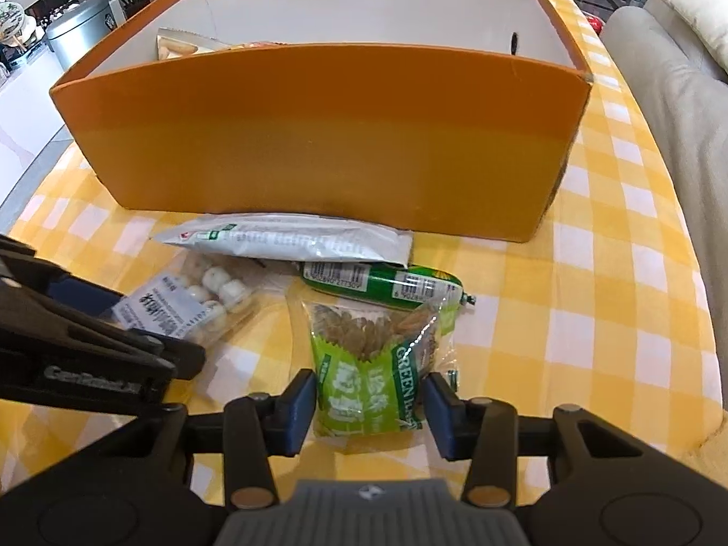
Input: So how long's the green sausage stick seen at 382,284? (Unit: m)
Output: 0.079 m
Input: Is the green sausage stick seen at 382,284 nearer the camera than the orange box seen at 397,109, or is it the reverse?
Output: the orange box
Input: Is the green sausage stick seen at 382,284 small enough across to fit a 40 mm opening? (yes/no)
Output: yes
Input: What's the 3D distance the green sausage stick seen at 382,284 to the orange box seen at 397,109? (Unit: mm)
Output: 81 mm
